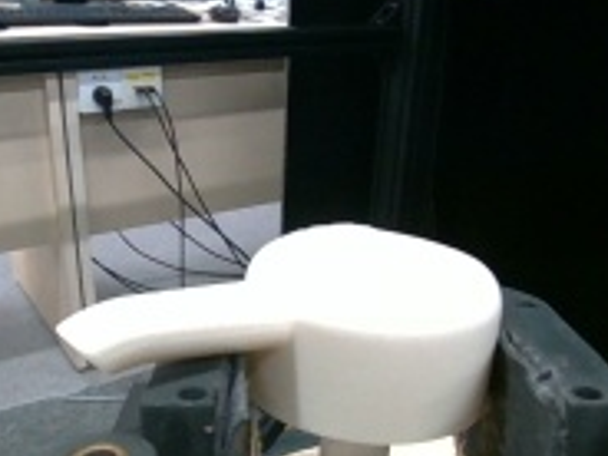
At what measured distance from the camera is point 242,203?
5.552 feet

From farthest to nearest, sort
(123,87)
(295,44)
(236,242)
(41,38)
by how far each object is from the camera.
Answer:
(236,242)
(123,87)
(295,44)
(41,38)

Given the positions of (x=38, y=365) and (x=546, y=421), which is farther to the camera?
(x=38, y=365)

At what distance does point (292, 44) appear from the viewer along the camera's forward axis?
42.21 inches

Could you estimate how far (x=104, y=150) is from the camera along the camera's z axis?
58.68 inches

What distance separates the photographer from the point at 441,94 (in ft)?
3.750

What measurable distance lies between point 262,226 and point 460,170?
2.263 ft

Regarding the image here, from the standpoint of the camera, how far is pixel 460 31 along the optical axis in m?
1.103

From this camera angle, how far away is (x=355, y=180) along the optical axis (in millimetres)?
1264

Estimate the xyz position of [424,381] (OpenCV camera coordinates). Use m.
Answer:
(0.014, 0.019, 0.085)

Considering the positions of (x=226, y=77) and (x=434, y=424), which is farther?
(x=226, y=77)

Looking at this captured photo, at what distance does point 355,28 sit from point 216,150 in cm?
59.1

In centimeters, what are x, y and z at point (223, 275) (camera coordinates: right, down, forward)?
(-19.5, 11.7, 172.2)

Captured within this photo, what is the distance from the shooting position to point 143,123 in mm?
1502

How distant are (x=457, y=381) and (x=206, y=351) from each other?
0.102 ft

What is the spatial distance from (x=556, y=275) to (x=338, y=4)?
1.722 feet

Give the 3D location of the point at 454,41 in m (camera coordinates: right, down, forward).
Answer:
(0.227, -0.280, 1.114)

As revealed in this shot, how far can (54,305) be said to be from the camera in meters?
1.706

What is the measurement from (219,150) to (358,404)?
155.8cm

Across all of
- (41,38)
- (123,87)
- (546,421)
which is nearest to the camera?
(546,421)

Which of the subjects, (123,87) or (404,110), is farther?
(123,87)

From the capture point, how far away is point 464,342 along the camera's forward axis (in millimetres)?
87

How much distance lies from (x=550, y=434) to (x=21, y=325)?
2.001 meters
